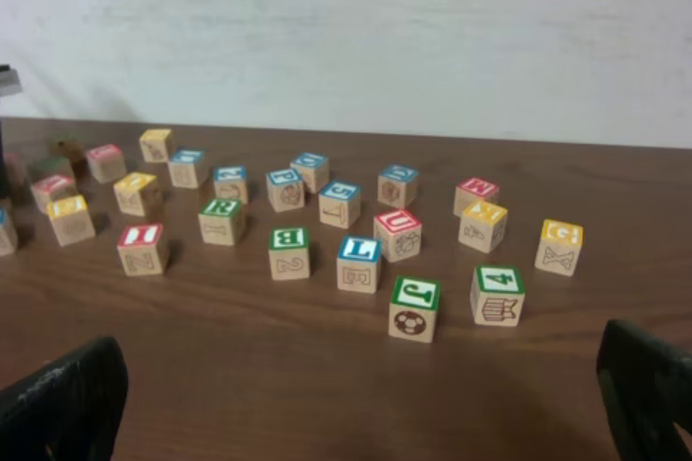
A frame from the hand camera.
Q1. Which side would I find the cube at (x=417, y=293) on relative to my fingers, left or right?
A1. right

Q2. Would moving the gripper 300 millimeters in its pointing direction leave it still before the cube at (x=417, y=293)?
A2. no

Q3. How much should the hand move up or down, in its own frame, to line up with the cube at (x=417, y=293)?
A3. down: 115 millimeters

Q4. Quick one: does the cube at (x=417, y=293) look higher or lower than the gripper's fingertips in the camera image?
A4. higher

